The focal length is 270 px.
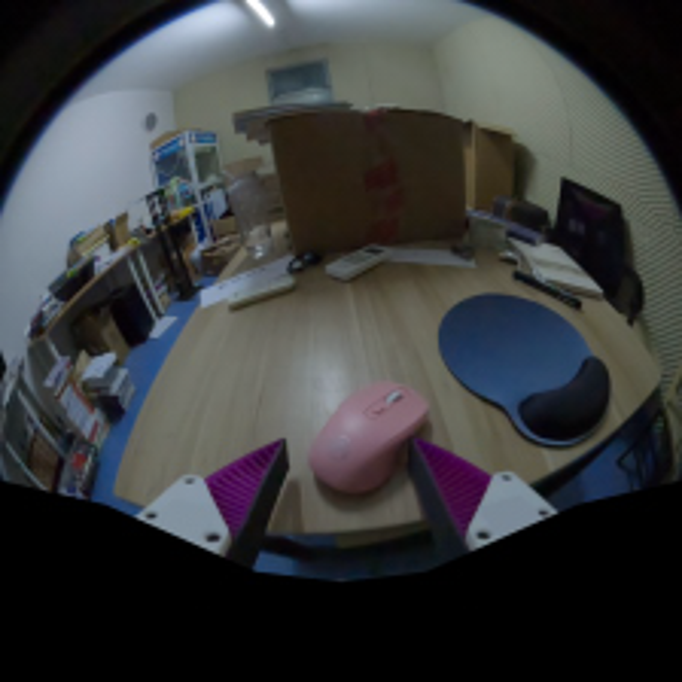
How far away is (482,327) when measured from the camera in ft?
0.98

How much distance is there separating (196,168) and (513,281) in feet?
11.35

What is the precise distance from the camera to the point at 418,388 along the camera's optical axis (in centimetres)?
24.7

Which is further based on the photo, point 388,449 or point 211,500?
point 388,449

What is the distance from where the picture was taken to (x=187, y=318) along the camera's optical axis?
6.470 feet

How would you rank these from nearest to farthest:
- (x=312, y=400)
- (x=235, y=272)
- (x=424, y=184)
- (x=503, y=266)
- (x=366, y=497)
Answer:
(x=366, y=497), (x=312, y=400), (x=503, y=266), (x=424, y=184), (x=235, y=272)

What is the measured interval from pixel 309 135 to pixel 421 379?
0.46 m

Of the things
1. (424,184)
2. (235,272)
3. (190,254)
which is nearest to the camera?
(424,184)

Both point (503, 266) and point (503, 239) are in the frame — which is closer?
point (503, 266)

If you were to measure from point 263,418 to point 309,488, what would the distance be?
0.282 feet

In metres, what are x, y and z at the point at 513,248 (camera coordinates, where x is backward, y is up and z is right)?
(-0.495, 0.213, 0.397)

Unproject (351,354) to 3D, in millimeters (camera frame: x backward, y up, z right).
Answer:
(-296, -16, 11)

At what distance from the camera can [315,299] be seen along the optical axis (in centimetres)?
40.4

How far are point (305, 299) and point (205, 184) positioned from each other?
10.907ft

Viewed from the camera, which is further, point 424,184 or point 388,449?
point 424,184

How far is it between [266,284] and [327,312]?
15.3 centimetres

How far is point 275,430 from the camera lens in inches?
8.94

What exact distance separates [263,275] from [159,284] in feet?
7.98

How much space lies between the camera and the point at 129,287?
5.258 feet

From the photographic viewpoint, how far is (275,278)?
48.7 cm

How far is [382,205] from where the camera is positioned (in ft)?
1.63

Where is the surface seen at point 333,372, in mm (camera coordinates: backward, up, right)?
(-278, -34, -8)

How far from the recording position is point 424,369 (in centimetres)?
26.3
